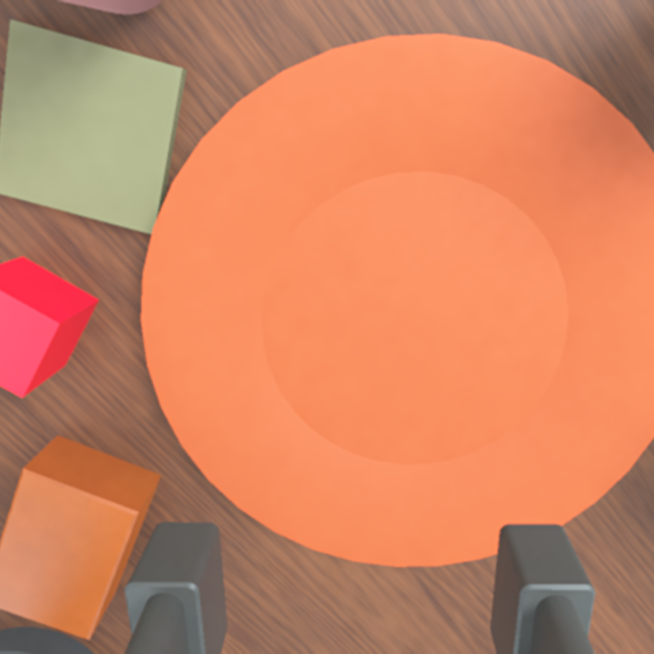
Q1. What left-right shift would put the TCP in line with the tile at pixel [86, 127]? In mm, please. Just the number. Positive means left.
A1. +114

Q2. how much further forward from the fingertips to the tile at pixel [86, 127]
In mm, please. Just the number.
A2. 179

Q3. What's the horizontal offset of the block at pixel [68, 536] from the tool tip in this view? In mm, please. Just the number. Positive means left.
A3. +133

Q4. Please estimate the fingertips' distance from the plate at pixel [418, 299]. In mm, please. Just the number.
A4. 180

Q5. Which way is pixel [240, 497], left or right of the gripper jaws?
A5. left

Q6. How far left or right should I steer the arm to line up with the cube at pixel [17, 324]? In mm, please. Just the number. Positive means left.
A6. +139

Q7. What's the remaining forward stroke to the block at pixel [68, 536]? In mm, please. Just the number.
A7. 144

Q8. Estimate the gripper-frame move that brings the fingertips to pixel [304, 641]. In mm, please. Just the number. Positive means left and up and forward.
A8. +29, -199, +175

